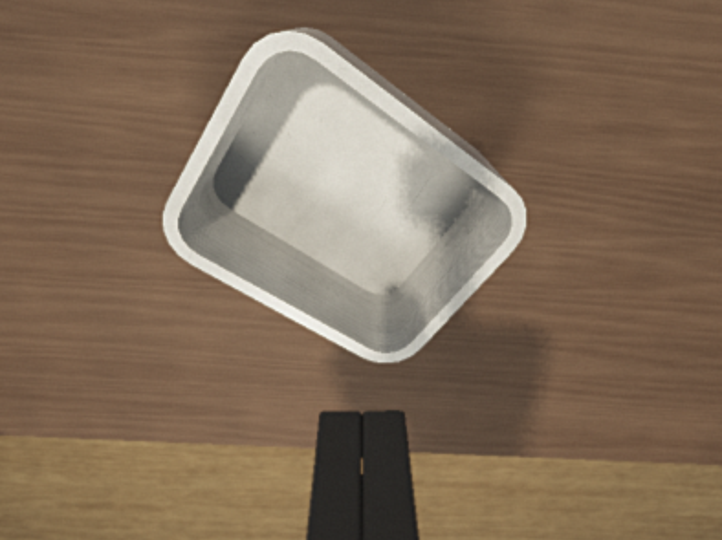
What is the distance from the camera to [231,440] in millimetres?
322

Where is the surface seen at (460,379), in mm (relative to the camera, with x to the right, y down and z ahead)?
(64, 71, 299)

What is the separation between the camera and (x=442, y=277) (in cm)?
22.2

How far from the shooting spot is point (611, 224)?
0.249m

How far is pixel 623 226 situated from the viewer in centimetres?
24.9

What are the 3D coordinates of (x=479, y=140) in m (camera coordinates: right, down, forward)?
(0.057, -0.062, 0.227)

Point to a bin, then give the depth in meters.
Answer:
(339,200), 0.238 meters

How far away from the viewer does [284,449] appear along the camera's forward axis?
118.7cm

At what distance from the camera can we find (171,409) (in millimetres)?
308

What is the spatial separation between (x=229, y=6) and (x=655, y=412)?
1.144 ft

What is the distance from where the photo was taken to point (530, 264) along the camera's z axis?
0.852 ft

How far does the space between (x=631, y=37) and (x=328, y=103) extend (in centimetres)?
13.6

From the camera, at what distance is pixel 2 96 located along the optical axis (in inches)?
8.51
